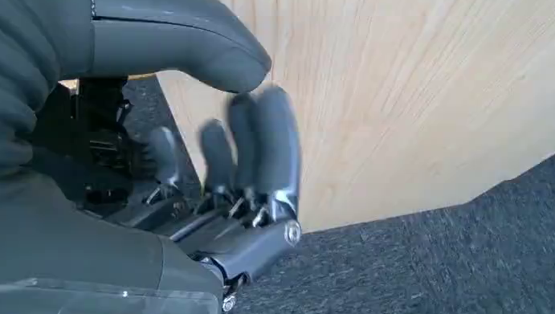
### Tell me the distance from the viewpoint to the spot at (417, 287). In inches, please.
27.8

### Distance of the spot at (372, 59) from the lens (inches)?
10.2

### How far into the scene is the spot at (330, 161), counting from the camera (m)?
0.416

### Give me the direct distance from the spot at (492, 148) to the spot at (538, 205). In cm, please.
44.6

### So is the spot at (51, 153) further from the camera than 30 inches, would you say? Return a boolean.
False

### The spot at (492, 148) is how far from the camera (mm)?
481

